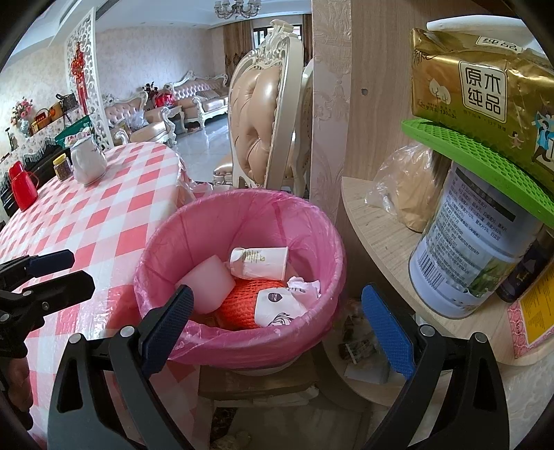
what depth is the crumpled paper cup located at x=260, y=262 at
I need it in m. 0.309 m
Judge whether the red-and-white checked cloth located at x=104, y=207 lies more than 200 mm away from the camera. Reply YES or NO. YES
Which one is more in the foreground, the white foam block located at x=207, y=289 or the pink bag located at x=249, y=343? the pink bag
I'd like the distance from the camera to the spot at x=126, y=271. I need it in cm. 22.1 cm
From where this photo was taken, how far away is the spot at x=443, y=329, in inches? 5.0 in
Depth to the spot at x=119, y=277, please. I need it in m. 0.212 m
